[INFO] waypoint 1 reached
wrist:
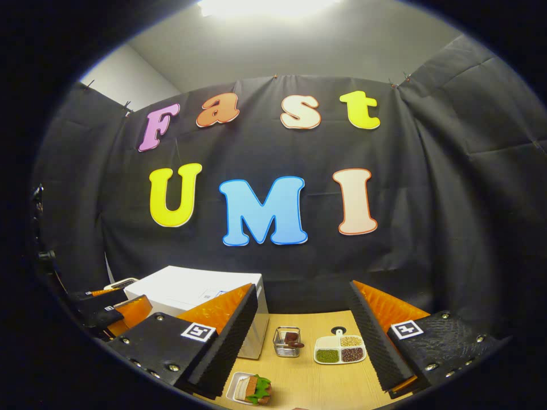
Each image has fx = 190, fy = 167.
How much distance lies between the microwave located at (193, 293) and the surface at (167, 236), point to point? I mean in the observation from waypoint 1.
Roughly 15.8 in
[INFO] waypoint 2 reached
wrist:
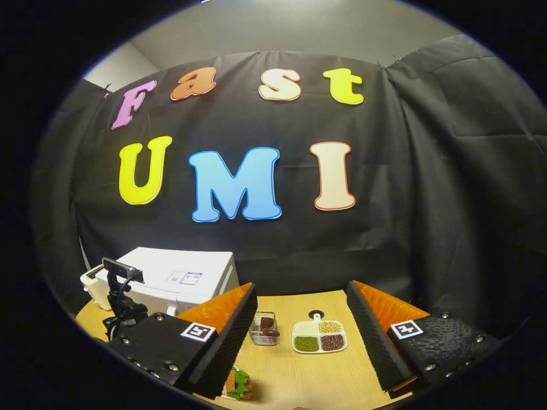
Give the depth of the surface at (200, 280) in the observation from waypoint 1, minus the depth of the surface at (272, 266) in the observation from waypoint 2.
-4.8 in
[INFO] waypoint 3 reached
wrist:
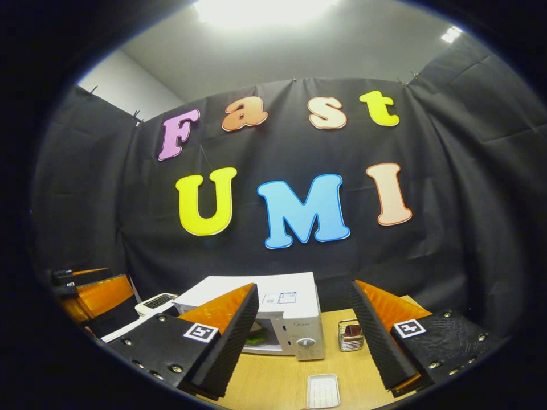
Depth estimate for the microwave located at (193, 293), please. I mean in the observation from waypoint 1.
Roughly 16.9 in
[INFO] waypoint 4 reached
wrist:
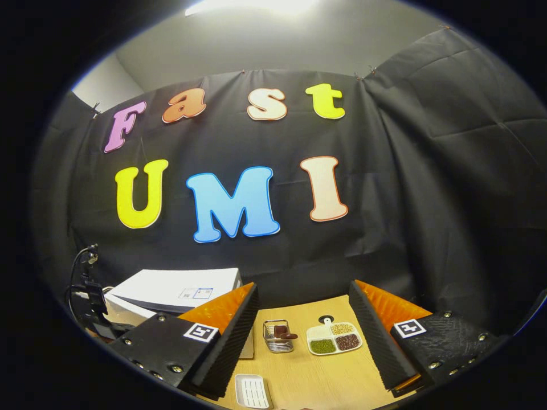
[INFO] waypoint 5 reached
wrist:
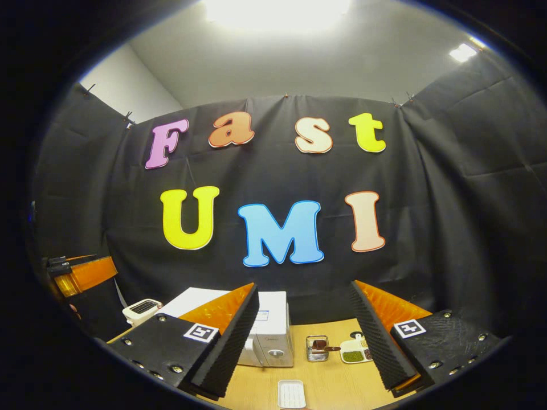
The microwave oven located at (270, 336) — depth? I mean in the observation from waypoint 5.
Roughly 13.2 in
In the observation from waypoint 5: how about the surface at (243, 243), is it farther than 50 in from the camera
No
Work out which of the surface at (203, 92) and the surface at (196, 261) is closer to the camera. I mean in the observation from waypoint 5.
The surface at (196, 261)
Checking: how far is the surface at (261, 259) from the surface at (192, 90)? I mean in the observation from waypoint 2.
Roughly 33.9 in
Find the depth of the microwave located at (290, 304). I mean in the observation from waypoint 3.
Roughly 14.7 in
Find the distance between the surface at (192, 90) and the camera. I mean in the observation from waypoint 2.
Roughly 23.2 in
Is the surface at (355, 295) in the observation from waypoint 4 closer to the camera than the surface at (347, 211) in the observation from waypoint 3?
Yes
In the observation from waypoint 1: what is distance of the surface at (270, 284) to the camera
Roughly 26.0 in
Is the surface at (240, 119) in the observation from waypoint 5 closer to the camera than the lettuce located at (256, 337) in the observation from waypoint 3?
No
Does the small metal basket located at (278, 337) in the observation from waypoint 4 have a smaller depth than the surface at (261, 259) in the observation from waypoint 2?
Yes
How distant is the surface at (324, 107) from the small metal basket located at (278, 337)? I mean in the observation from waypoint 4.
Roughly 40.6 in
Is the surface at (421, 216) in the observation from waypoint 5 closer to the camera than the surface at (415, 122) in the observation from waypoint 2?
No
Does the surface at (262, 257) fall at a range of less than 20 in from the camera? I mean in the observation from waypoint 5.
No
